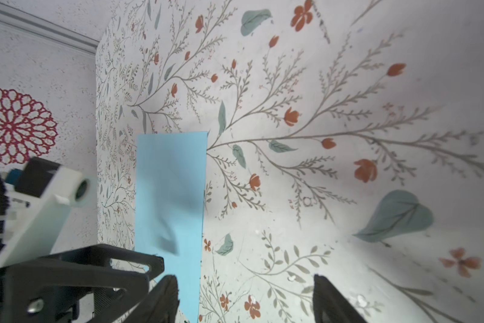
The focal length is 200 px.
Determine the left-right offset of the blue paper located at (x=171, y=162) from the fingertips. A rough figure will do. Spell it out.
left: ninety millimetres

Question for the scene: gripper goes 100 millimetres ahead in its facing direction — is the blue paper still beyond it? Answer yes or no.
yes

